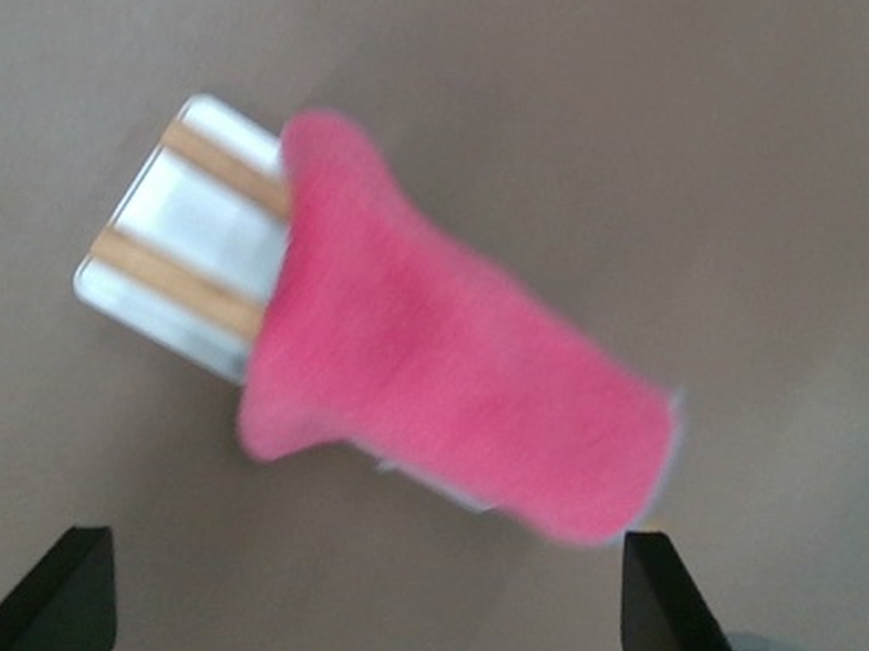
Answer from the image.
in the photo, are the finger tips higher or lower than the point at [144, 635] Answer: higher
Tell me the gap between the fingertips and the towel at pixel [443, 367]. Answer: 0.144 metres
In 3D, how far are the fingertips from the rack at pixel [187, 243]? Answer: 0.253 metres
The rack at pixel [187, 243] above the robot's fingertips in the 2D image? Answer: yes
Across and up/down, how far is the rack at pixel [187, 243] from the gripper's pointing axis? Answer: 0.099 metres to the left, then 0.031 metres up
